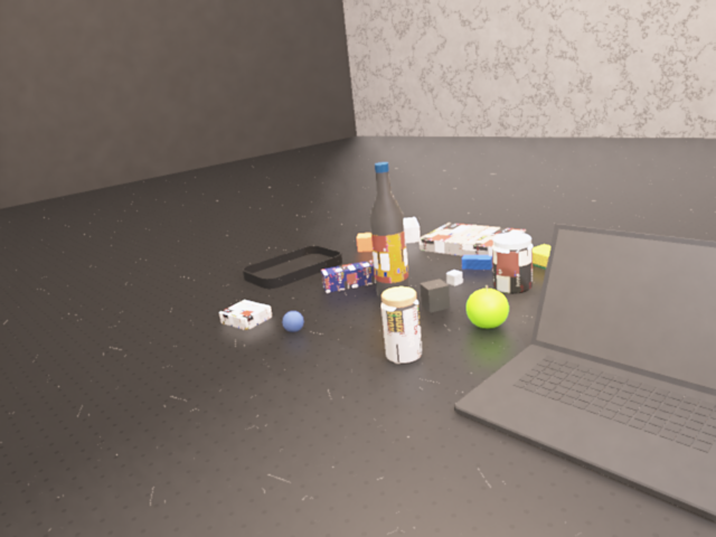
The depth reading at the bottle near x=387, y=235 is 1.199 metres.
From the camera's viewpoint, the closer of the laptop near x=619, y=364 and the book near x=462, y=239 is the laptop.
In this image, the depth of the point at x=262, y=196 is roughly 2.577 metres.
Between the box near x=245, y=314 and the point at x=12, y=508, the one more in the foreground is the point at x=12, y=508.
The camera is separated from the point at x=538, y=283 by 1.244 metres.
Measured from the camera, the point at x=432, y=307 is 1.156 metres away.
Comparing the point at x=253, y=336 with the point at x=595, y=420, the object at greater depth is the point at x=253, y=336.
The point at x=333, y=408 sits 0.860 metres from the camera.
